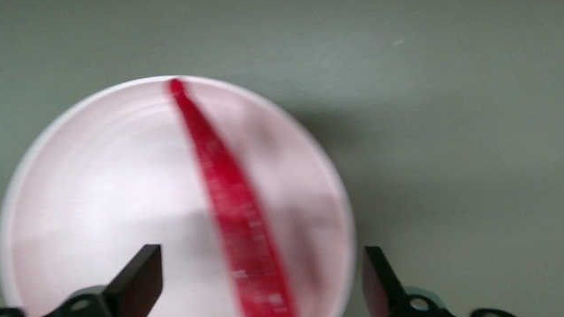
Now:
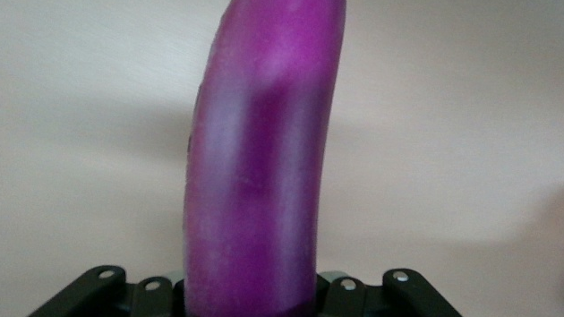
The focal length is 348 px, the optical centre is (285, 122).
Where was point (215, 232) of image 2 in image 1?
moved
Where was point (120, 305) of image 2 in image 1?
on the gripper
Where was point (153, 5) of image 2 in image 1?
[506, 34]
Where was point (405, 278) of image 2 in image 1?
on the gripper
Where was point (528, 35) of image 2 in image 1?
out of view
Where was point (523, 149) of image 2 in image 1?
out of view
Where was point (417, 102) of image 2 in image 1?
out of view
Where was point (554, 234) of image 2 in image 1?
out of view
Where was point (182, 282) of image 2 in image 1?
on the gripper
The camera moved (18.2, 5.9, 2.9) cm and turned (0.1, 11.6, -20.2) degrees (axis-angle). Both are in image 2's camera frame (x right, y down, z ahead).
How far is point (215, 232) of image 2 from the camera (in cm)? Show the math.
Match in image 1: it moved, so can't triangulate
Depth by eye ≈ 9.5 cm
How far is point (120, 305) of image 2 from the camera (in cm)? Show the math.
Match in image 1: it moves with the camera, so can't triangulate
Depth by eye ≈ 10.2 cm
